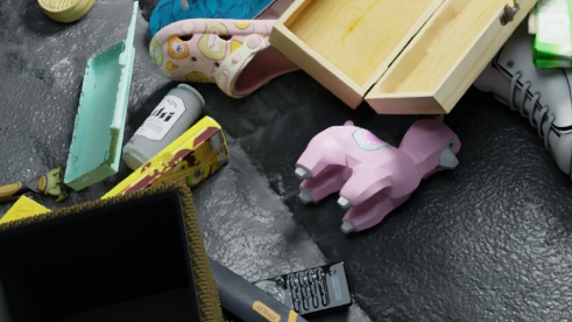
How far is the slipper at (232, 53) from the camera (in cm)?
120.6
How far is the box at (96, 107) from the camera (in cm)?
119.2
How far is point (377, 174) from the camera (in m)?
1.06
